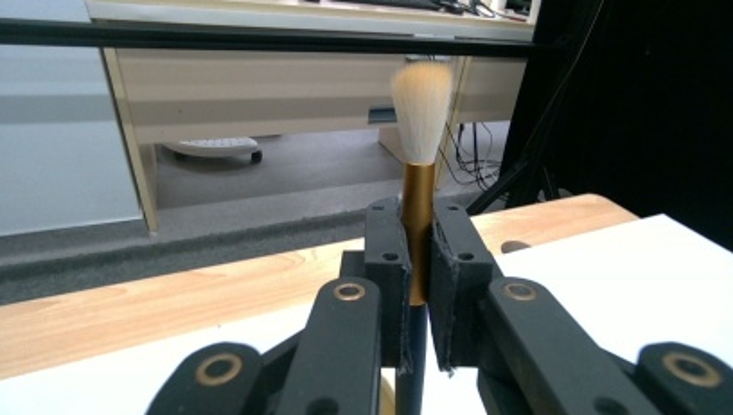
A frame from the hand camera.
### distance camera the brush at column 421, row 162
Report lengths in mm.
93

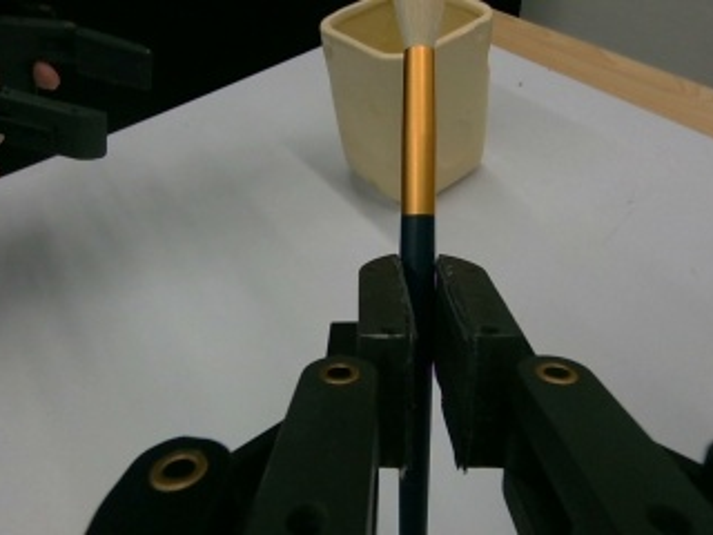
### distance camera the brush at column 417, row 134
Report lengths in mm.
88

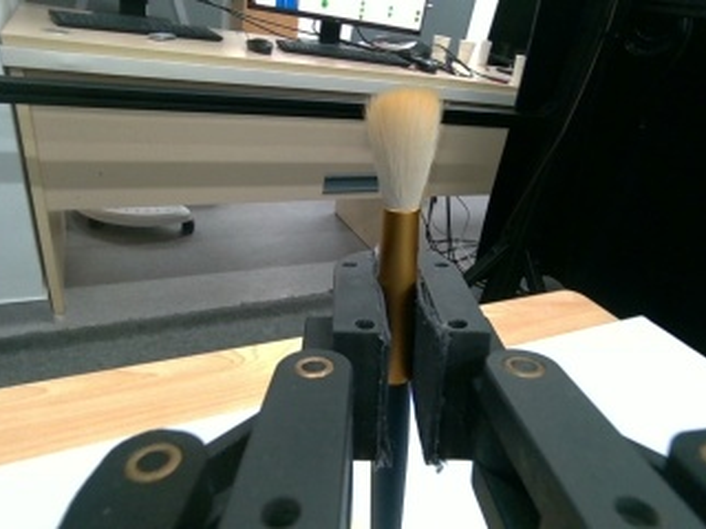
### distance camera the brush at column 402, row 208
Report lengths in mm.
93

